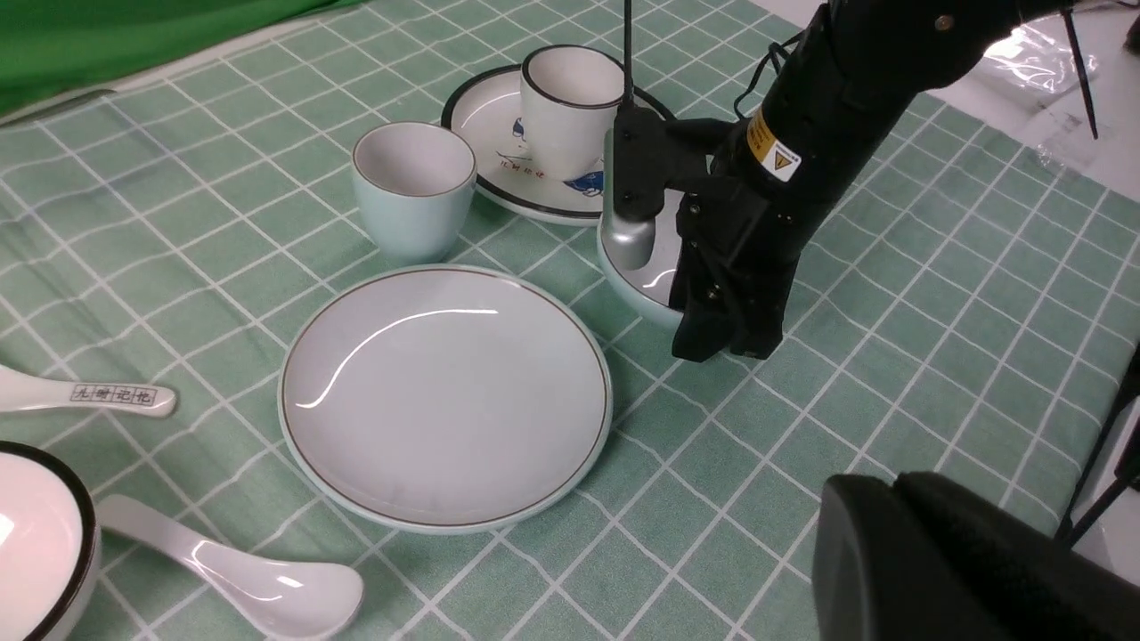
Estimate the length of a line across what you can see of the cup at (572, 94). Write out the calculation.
Physical span ≈ 9.3 cm
Opposite edges: (572, 44), (572, 179)
Span in pixels = 179 - 44 = 135 px
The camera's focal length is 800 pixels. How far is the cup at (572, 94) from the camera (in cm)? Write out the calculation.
Depth = focal length * physical span / span in pixels = 800 * 9.3 / 135 = 55.1 cm
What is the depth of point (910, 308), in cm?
57.3
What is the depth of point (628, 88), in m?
0.548
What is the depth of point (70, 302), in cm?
46.0
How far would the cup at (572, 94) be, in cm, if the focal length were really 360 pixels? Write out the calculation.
Depth = focal length * physical span / span in pixels = 360 * 9.3 / 135 = 24.8 cm
